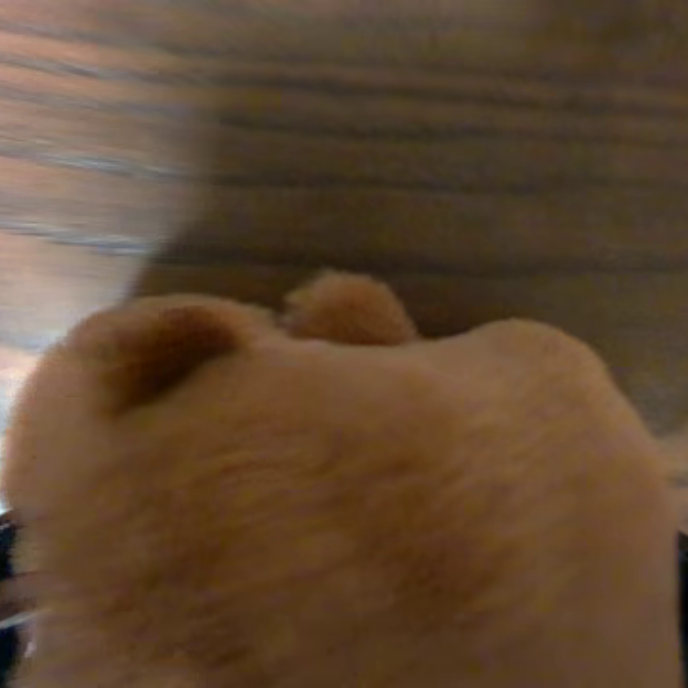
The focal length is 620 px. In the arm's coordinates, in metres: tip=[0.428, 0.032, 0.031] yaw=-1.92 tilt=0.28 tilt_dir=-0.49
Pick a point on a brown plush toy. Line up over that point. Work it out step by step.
Brown plush toy: pixel (335, 503)
Going straight down, the gripper lands at: (328, 469)
Gap right in the picture ≈ -0.001 m
Gap up in the picture ≈ 0.017 m, after correcting for the viewing angle (in raw pixels, the point is below the landing spot)
Picture right, in the arm's axes = (cos(yaw), sin(yaw)) = (cos(-1.92), sin(-1.92)) = (-0.342, -0.940)
Picture up, in the arm's axes = (-sin(yaw), cos(yaw)) = (0.940, -0.342)
Move = gap right × picture right + gap up × picture up = -0.001 × (-0.342, -0.940) + 0.017 × (0.940, -0.342) = (0.016, -0.005) m
New position = tip + move = (0.428, 0.032) + (0.016, -0.005) = (0.444, 0.027) m
Length of the move = √(0.016² + (-0.005)²) = 0.017 m
Already lined up (within 0.02 m)? 0.017 < 0.02, so yes
